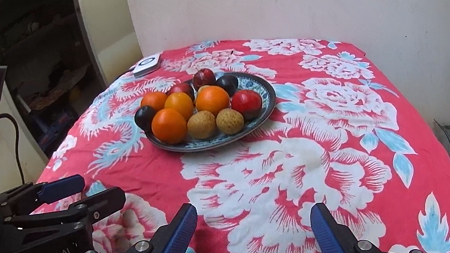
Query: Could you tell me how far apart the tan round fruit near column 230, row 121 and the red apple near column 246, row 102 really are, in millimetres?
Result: I get 24mm.
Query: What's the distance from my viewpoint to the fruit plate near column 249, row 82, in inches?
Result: 9.4in.
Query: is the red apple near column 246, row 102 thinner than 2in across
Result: Yes.
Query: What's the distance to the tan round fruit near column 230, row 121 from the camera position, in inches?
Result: Roughly 6.5in from the viewpoint.
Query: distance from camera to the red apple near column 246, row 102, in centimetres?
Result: It's 17.2cm away.
